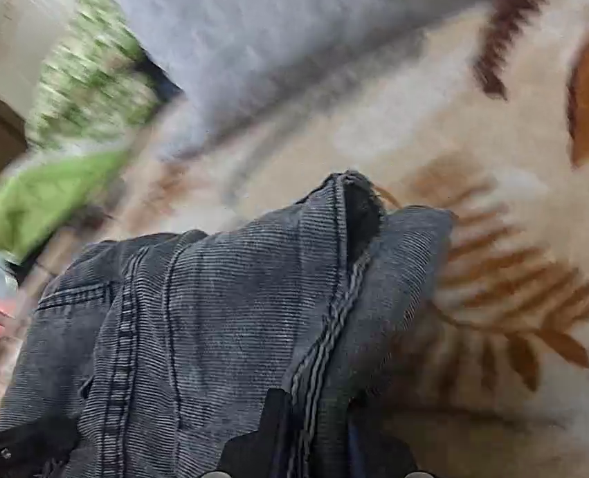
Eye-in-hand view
Q1. i need the depth for the faded grey-blue denim pants @ <194, 326>
(Unit: cm) Digits only.
A1. 15.2

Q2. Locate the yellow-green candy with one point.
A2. Can't see any yellow-green candy

Q3. Find the distance between the point at <561, 106> and the camera. (Unit: cm) Digits only.
A3. 20.2

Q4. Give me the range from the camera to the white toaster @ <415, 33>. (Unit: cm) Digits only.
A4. Not found

